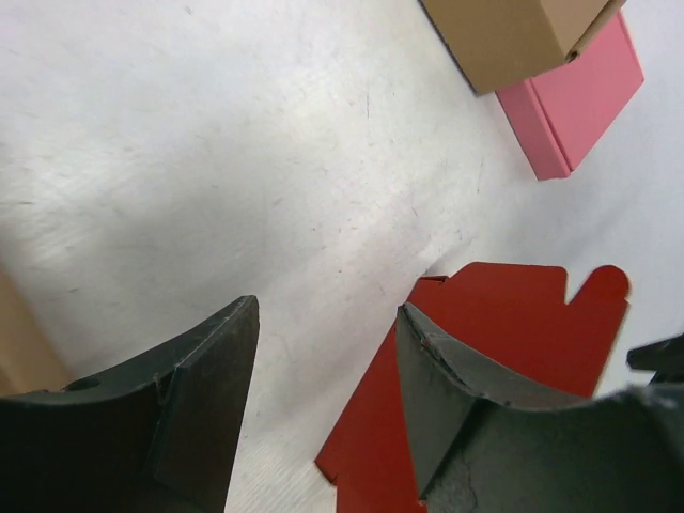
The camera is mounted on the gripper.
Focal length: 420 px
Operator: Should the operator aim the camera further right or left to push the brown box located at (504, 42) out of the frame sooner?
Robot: left
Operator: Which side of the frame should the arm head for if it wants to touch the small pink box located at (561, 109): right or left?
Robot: right
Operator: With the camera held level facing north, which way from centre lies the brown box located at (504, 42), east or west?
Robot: east
